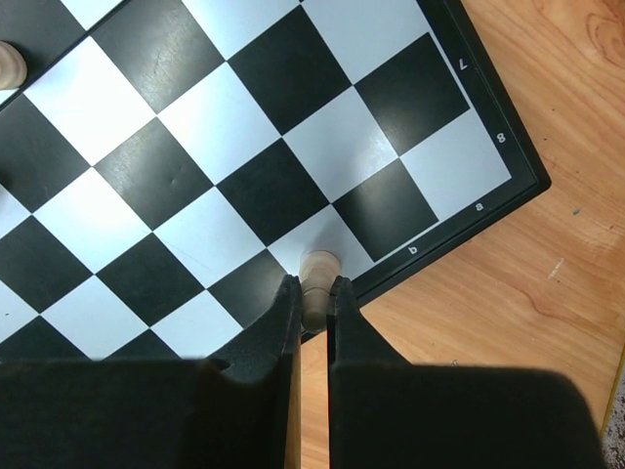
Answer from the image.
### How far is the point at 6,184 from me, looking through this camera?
Looks like 16.0 centimeters.

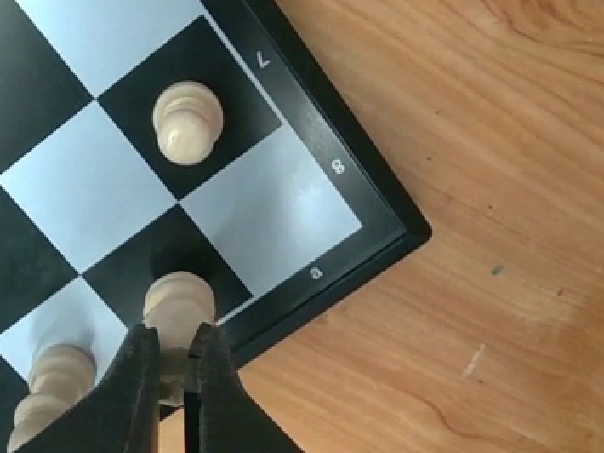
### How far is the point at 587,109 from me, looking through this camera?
Looks like 20.1 centimeters.

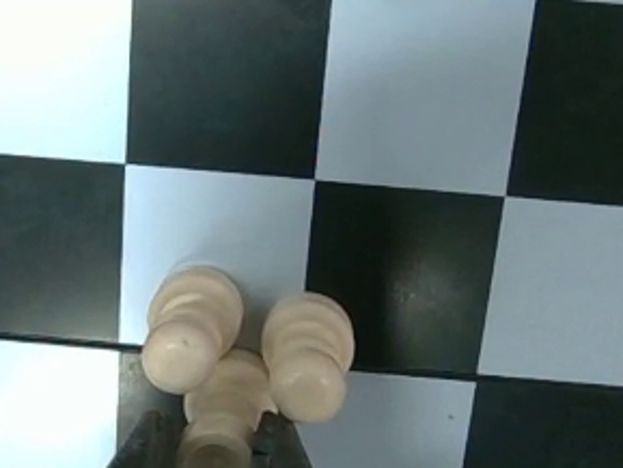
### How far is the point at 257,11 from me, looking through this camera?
Looks like 14.9 centimeters.

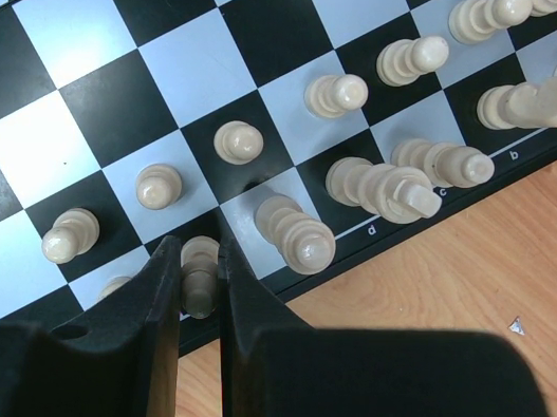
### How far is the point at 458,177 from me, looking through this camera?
Looks like 14.4 centimeters.

